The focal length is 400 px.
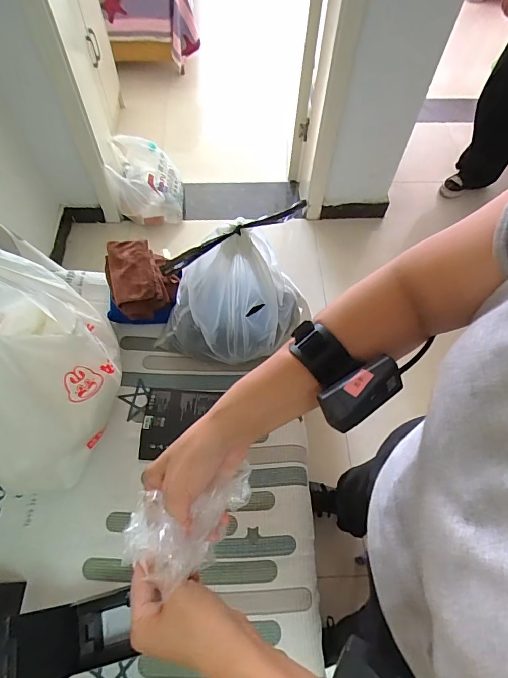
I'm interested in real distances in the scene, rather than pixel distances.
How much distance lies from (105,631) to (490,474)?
30.13 inches

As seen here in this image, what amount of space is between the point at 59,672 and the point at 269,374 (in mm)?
570

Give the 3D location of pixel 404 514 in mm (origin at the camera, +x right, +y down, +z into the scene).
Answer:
(129, 150, 343)

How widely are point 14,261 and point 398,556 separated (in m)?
0.717

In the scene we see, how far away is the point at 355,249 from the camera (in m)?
1.860

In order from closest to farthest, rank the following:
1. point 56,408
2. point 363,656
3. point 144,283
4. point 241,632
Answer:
point 363,656 → point 241,632 → point 56,408 → point 144,283

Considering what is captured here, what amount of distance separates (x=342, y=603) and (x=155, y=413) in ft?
2.538

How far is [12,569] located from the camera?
2.464 feet

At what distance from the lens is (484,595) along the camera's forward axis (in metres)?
0.204

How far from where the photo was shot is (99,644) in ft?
2.187

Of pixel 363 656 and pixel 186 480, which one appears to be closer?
pixel 363 656

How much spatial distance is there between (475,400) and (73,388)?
2.253 feet

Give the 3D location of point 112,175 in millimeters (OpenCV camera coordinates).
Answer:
(-531, -612, 1504)

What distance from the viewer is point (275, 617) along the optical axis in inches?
28.43

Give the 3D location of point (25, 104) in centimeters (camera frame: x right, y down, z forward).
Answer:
(-72.5, -74.3, 127.4)

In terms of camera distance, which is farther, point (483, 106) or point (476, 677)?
point (483, 106)

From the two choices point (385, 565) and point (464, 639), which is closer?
point (464, 639)

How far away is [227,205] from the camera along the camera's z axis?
6.071 feet

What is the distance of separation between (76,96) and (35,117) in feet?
0.576

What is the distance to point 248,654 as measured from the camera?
27.8 cm

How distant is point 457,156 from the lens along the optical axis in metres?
1.991

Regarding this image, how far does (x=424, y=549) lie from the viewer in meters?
0.271

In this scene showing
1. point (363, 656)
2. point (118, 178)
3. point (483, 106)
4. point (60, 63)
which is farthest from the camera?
point (483, 106)
